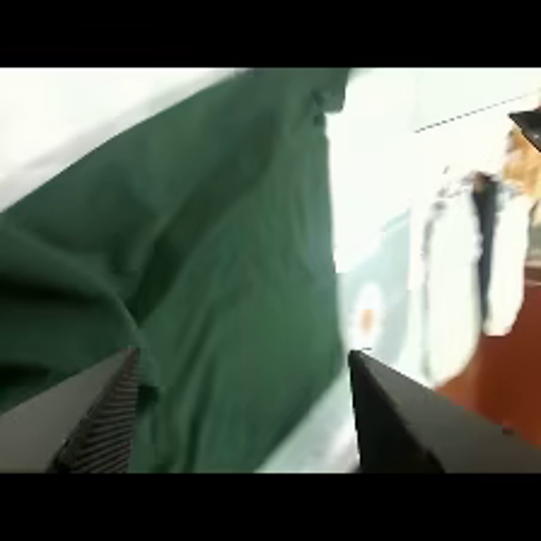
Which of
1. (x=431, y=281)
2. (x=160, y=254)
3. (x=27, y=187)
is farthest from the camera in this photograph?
(x=431, y=281)

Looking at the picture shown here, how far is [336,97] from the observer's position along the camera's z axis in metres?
0.66

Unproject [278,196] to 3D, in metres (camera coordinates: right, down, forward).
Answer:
(0.027, -0.083, 0.583)

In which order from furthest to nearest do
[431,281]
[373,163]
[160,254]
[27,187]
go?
[431,281], [373,163], [160,254], [27,187]

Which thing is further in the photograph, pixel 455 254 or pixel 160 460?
pixel 455 254

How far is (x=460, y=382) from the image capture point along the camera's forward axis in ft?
4.30

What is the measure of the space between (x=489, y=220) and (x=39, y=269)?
112.6 cm

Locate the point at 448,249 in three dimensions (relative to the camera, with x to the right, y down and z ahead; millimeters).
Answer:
(373, -57, 1103)

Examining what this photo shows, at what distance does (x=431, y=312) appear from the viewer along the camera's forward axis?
1.07m

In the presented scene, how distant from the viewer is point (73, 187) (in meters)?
0.37

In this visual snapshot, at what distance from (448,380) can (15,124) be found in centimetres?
108.5

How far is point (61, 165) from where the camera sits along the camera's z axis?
36.4 centimetres

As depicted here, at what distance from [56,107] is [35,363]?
6.26 inches

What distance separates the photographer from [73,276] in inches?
14.78

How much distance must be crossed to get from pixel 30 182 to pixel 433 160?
2.542 ft

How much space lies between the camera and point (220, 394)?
544mm

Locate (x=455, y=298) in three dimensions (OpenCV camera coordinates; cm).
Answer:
(41.6, 3.8, 118.8)

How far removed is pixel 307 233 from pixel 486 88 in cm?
77.7

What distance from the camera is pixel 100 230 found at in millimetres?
396

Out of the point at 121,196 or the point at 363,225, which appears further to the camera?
the point at 363,225

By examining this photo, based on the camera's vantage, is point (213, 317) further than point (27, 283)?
Yes

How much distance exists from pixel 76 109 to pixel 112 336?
15.6 centimetres

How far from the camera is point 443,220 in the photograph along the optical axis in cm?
105.8
